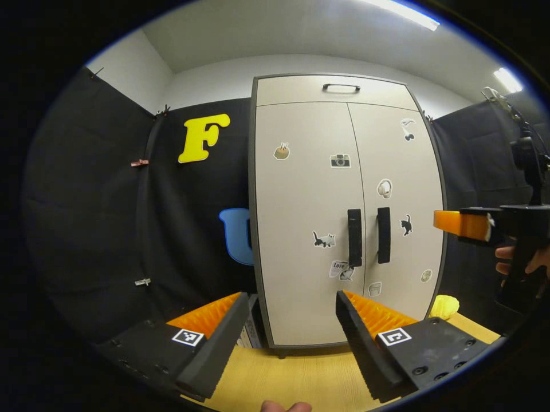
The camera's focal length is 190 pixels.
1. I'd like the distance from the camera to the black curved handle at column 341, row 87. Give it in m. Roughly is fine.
0.43 m
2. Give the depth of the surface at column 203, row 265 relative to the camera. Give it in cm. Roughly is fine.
87 cm
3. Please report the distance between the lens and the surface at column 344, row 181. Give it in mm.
414 mm
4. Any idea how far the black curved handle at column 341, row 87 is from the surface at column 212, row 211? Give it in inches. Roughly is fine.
32 in
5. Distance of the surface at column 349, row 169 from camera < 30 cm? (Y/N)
N
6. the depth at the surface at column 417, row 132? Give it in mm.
384 mm
